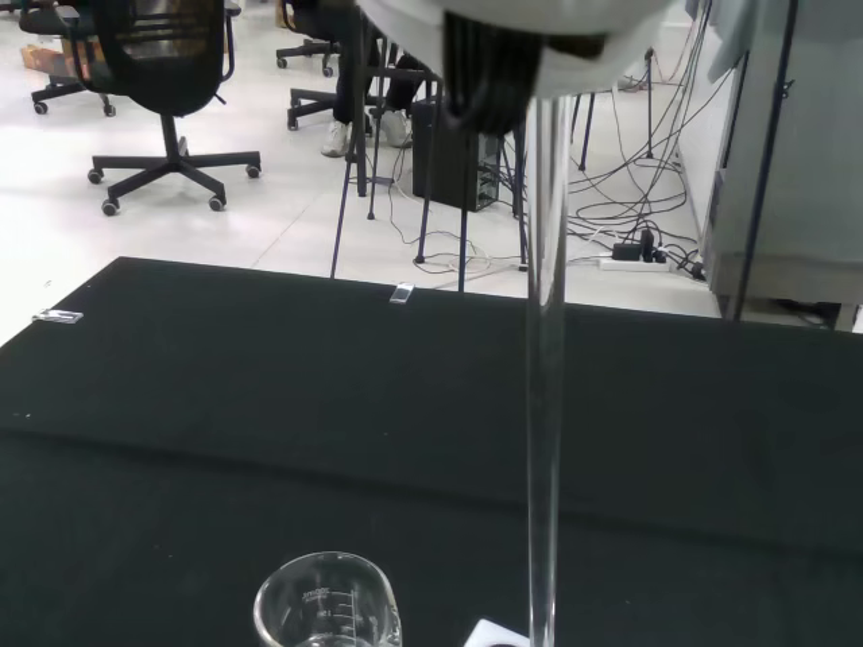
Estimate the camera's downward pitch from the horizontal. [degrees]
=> 29
